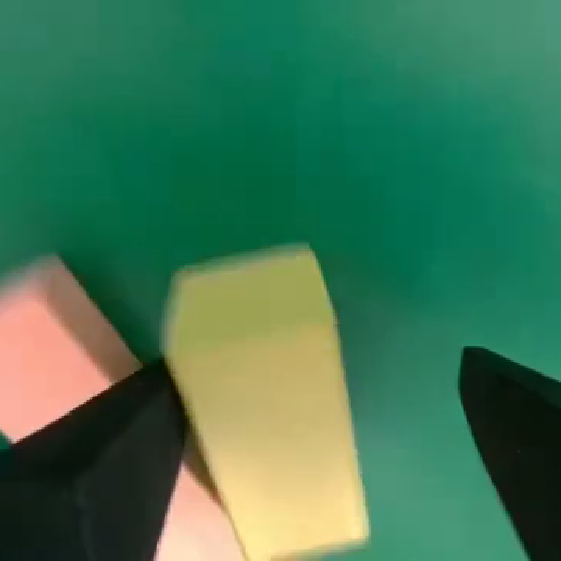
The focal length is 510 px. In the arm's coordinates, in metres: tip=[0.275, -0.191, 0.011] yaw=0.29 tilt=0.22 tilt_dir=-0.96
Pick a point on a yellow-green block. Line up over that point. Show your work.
Yellow-green block: at (264, 396)
Where the gripper would land: (322, 372)
Error right in the picture ~ -0.013 m
Error up in the picture ~ 0.011 m, after correcting for the viewing angle (in raw pixels, the point is below the landing spot)
Picture right, in the arm's axes = (cos(yaw), sin(yaw)) = (cos(0.29), sin(0.29)) = (0.958, 0.286)
Picture up, in the arm's axes = (-sin(yaw), cos(yaw)) = (-0.286, 0.958)
Move = error right * picture right + error up * picture up = -0.013 * (0.958, 0.286) + 0.011 * (-0.286, 0.958) = (-0.016, 0.007) m
Goal = tip + move = (0.275, -0.191) + (-0.016, 0.007) = (0.259, -0.184) m
Distance to move = sqrt((-0.016)**2 + 0.007**2) = 0.017 m
Lined up before the move (within 0.02 m)? 0.017 < 0.02, so yes
